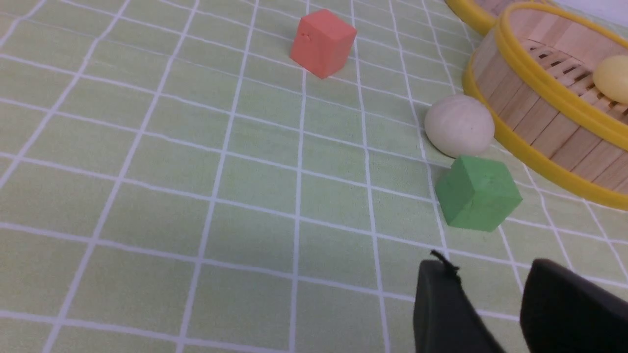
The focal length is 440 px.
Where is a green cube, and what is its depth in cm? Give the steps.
Location: (478, 195)
Endpoints: (447, 223), (504, 164)
Apparent size = sqrt((504 - 447)^2 + (223 - 164)^2) = 82 px
Actual size ≈ 5.5 cm
Distance = focal length * actual size / apparent size = 440 * 5.5 / 82 = 29.5 cm
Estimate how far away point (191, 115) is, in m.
0.283
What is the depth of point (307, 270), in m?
0.237
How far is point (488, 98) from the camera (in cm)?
39.1
